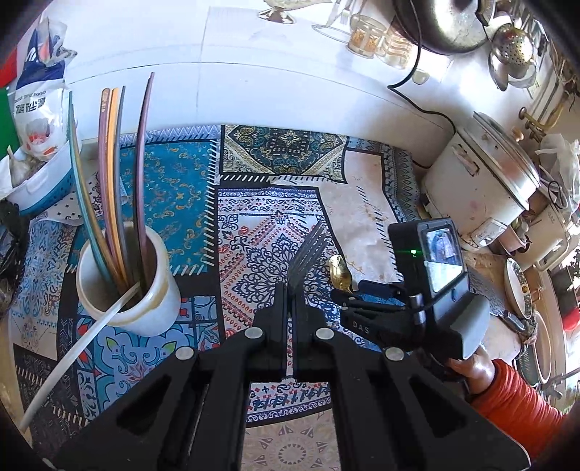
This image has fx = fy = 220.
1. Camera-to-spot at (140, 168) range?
13.7 cm
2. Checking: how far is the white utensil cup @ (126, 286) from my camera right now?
16.1 cm
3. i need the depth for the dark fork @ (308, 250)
12.8 cm
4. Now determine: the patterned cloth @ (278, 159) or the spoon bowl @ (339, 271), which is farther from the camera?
the patterned cloth
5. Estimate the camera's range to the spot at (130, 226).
15.7 cm
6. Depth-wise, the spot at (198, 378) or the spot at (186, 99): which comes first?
the spot at (198, 378)
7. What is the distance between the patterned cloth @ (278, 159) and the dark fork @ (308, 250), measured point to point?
31.4 cm
